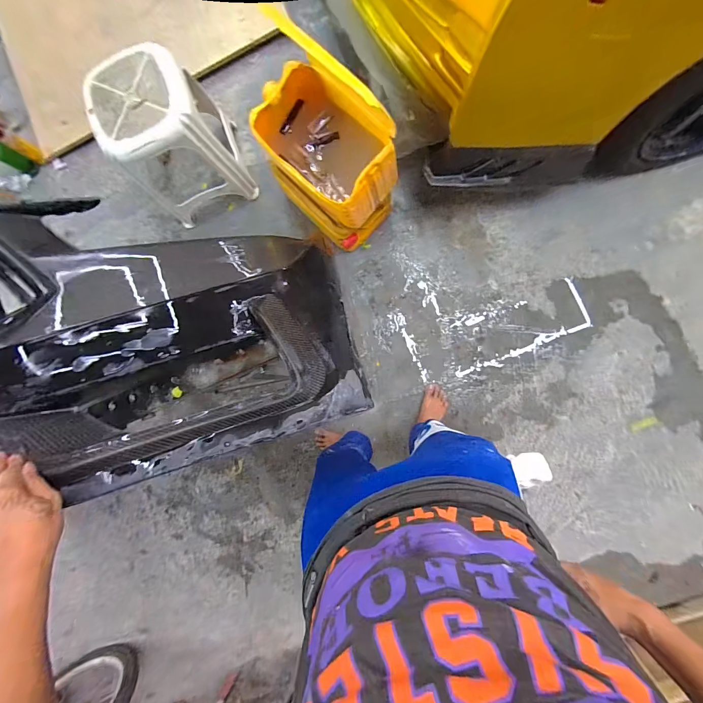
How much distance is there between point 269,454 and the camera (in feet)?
4.659

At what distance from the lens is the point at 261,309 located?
24.65 inches

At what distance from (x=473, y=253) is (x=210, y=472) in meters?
1.420

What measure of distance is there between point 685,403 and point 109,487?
1.706m

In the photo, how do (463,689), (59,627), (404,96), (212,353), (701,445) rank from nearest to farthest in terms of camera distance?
(463,689)
(212,353)
(404,96)
(701,445)
(59,627)

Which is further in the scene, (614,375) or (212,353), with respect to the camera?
(614,375)

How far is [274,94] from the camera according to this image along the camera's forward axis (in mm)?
957

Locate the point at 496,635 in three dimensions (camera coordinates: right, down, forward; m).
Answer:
(0.097, 0.190, 0.226)

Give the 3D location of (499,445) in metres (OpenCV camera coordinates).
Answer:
(0.563, 0.357, 1.291)

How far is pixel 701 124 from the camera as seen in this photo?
100.3cm

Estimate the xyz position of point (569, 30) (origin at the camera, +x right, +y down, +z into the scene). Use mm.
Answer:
(604, -889, 936)

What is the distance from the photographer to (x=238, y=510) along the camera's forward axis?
144.2 centimetres

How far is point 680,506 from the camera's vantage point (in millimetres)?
1201

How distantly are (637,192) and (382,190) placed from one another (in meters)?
0.967

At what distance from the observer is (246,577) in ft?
4.690

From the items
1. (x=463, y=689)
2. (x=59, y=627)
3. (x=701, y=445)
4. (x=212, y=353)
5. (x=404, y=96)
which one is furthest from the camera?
(x=59, y=627)

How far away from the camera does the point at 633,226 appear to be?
1.251m

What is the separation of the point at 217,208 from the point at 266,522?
1.345 m

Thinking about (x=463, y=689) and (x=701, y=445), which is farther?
(x=701, y=445)

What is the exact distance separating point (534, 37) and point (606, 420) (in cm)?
126.5

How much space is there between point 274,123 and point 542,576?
3.887 ft

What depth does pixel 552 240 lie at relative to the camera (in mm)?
1260

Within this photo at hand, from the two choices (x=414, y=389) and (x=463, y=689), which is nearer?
(x=463, y=689)
